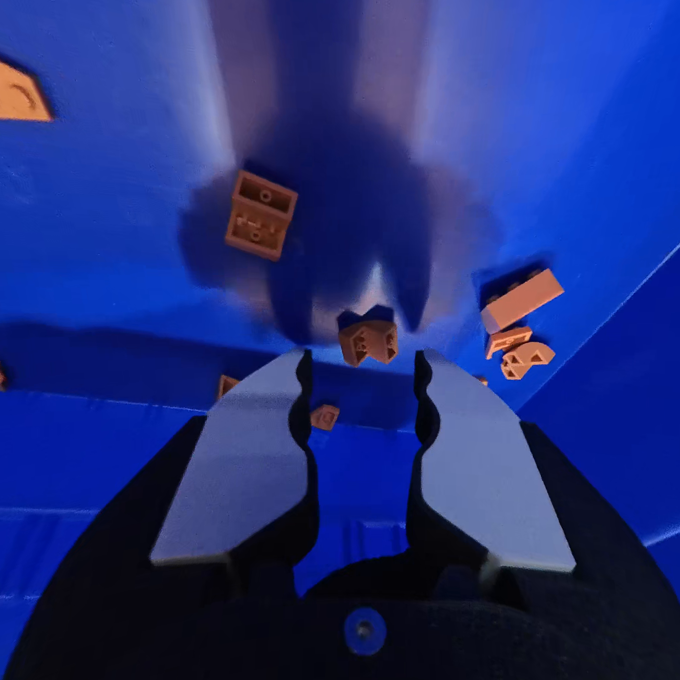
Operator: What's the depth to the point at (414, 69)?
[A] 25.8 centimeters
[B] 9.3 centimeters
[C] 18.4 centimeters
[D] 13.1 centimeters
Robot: [B] 9.3 centimeters
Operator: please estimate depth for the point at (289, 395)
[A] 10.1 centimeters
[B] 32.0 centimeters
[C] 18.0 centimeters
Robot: [A] 10.1 centimeters
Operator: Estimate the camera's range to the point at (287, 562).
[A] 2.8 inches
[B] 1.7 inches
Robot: [A] 2.8 inches
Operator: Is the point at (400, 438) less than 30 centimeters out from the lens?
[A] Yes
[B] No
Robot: [A] Yes
